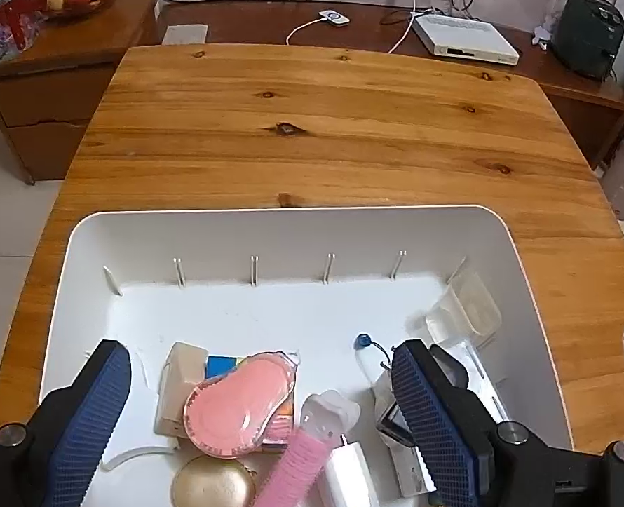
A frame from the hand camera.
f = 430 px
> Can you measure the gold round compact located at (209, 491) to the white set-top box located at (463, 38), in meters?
1.365 meters.
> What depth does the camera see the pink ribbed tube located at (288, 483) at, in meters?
0.219 meters.
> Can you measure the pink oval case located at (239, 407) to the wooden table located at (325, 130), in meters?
0.338 meters.
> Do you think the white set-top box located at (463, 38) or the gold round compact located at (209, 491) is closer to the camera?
The gold round compact.
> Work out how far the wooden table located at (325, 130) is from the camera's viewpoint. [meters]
0.473 meters.
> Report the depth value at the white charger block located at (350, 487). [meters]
0.230 meters.
